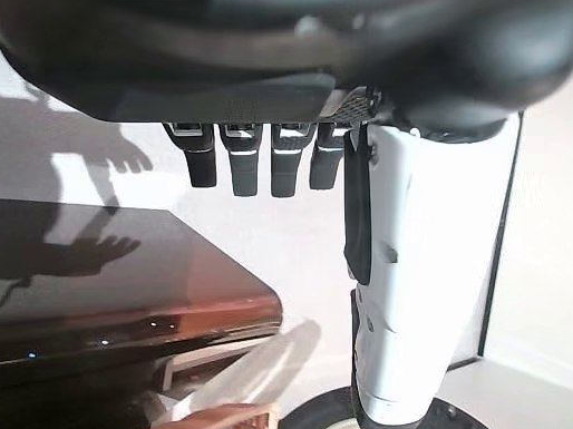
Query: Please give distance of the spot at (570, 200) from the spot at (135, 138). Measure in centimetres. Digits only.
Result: 148.1
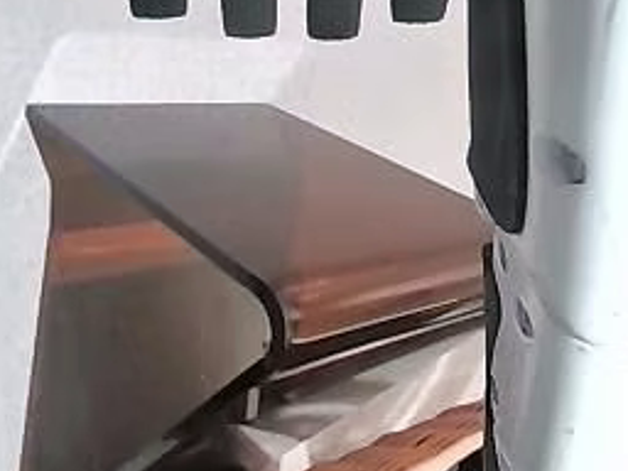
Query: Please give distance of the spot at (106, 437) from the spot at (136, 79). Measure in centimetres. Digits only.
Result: 30.5
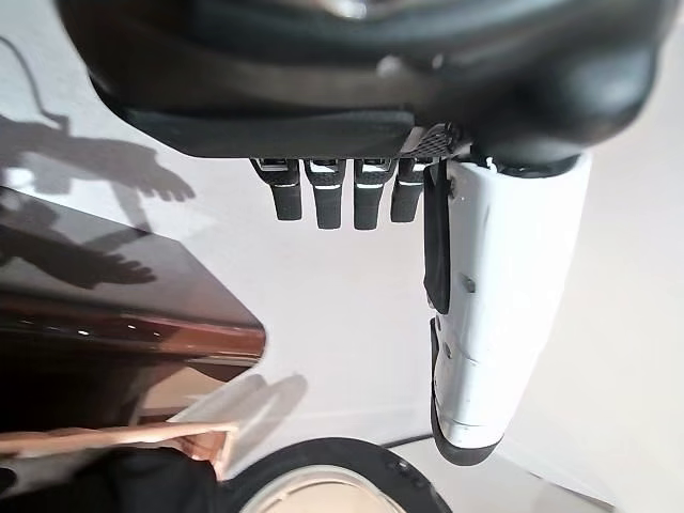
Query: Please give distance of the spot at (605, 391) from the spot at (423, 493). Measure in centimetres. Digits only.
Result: 106.1
